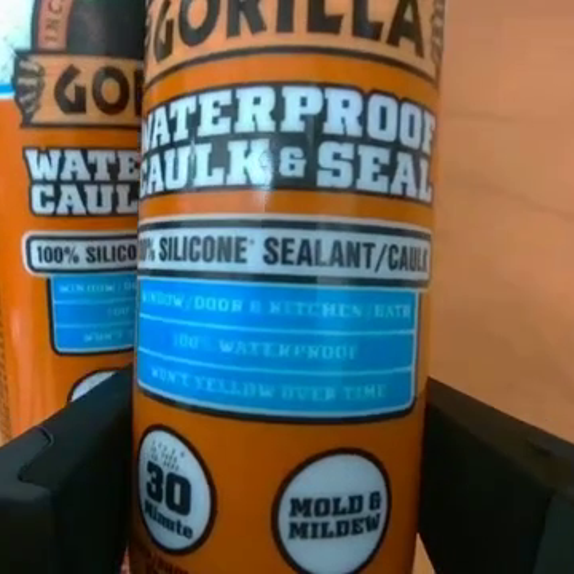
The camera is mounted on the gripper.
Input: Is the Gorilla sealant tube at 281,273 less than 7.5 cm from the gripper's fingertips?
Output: yep
